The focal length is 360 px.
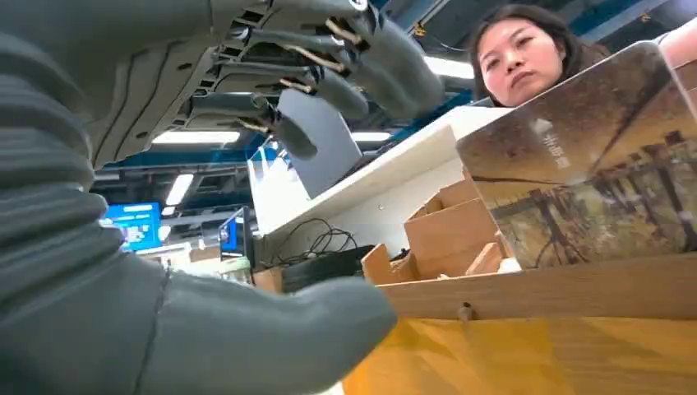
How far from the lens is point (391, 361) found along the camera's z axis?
16.4cm

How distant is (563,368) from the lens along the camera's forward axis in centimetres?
10.0

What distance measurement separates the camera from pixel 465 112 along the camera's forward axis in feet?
1.56

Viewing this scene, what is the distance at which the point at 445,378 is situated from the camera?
13.7 centimetres

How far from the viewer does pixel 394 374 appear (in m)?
0.16

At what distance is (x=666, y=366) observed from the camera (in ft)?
0.27

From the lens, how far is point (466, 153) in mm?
114

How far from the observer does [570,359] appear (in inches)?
3.88

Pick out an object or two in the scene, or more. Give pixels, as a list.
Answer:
- picture card (588, 176)
- box wall (559, 287)
